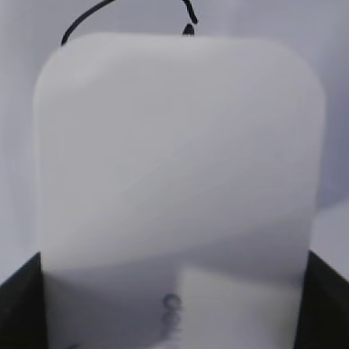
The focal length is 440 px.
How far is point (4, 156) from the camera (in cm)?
24.6
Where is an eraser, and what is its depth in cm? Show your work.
Pixel: (177, 191)
Opposite edges: (39, 224), (311, 224)
Span in pixels = 311 - 39 = 272 px
Actual span: about 6.5 cm
Distance from the camera = focal length * actual span / span in pixels = 440 * 6.5 / 272 = 10.5 cm
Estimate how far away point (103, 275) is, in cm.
10.9
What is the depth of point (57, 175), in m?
0.10
